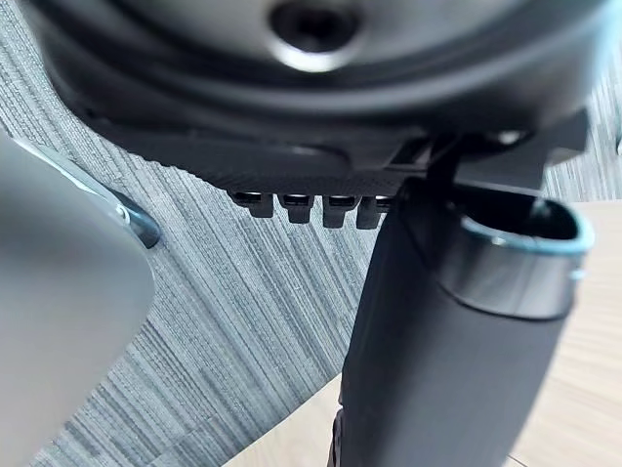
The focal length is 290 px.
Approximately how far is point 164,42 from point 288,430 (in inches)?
29.23

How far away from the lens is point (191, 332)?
0.572 meters

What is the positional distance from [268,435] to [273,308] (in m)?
0.284

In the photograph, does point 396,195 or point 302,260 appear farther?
point 302,260

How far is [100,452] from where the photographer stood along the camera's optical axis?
0.516m

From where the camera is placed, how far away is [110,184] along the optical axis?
51.6 centimetres

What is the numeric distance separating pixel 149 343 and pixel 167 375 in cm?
7.4

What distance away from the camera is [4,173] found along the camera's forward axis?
0.534 ft

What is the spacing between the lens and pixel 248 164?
0.205ft

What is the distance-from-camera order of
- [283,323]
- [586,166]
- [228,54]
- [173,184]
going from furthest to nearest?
1. [586,166]
2. [283,323]
3. [173,184]
4. [228,54]

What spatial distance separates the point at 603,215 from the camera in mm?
750

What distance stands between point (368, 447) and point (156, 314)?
0.581m

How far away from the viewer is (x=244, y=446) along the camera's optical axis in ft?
2.030

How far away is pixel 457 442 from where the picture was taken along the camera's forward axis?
0.049m

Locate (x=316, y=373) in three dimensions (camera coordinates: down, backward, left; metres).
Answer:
(0.337, -0.682, -0.014)

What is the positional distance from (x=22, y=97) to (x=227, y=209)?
344 mm

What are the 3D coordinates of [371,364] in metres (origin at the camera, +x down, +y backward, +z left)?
(0.027, -0.059, -0.013)

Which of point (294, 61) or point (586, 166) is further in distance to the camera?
point (586, 166)

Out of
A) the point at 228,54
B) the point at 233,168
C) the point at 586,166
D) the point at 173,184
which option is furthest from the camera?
the point at 586,166

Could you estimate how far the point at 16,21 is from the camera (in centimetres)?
45.7

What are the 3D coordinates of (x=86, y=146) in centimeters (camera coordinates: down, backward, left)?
(-14.2, -50.1, 36.8)

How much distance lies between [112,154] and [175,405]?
0.476 meters
